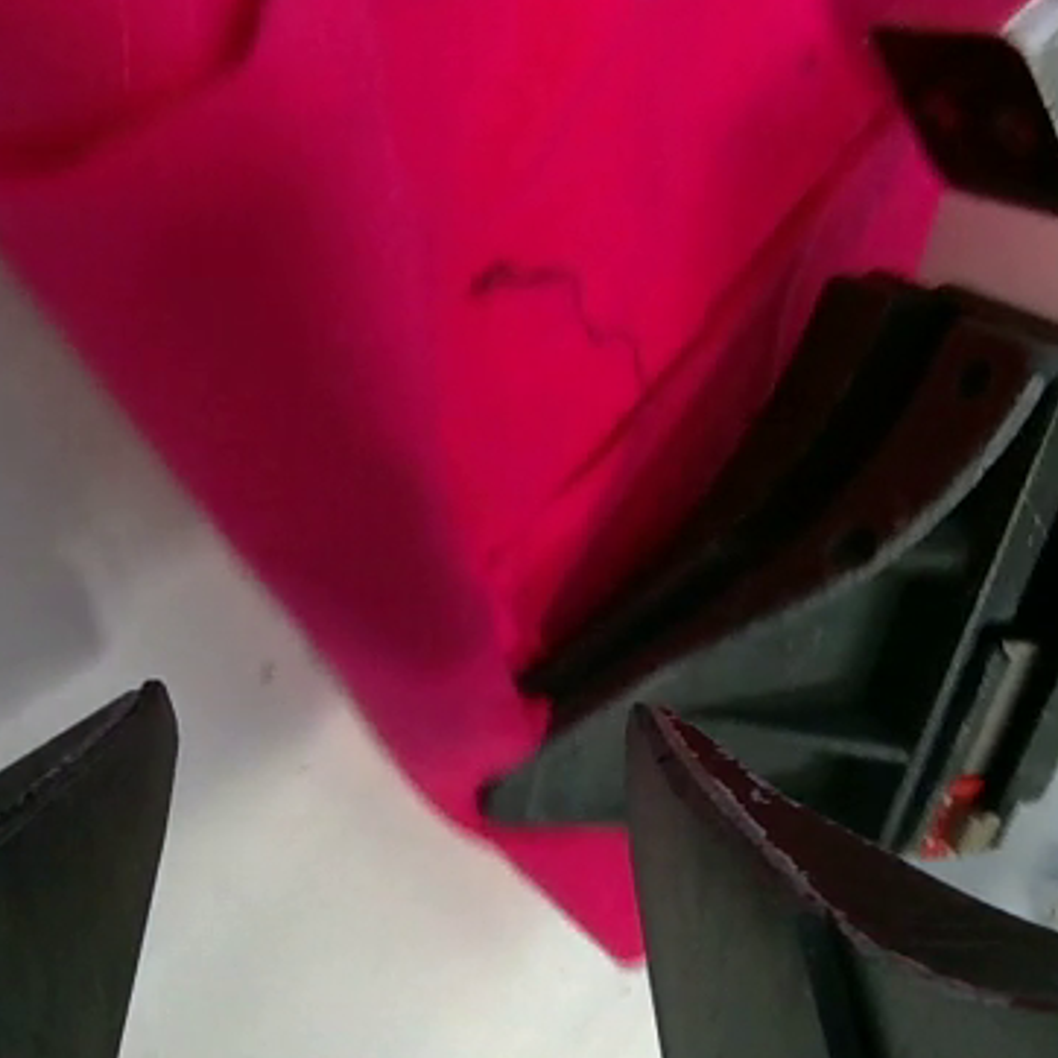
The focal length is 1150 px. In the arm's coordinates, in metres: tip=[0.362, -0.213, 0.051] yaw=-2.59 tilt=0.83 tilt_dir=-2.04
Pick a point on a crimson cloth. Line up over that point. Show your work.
Crimson cloth: pixel (384, 317)
Going straight down, the gripper lands at: (225, 611)
Gap right in the image ≈ 0.012 m
Gap up in the image ≈ 0.049 m
Image right, in the arm's axes = (cos(yaw), sin(yaw)) = (cos(-2.59), sin(-2.59)) = (-0.852, -0.524)
Image up, in the arm's axes = (-sin(yaw), cos(yaw)) = (0.524, -0.852)
Move = gap right · image right + gap up · image up = 0.012 · (-0.852, -0.524) + 0.049 · (0.524, -0.852) = (0.015, -0.048) m
Target = tip + move = (0.362, -0.213) + (0.015, -0.048) = (0.377, -0.261) m
Distance to move = √(0.015² + (-0.048)²) = 0.050 m
Already lined up (within 0.02 m)? 0.050 ≥ 0.02, so no
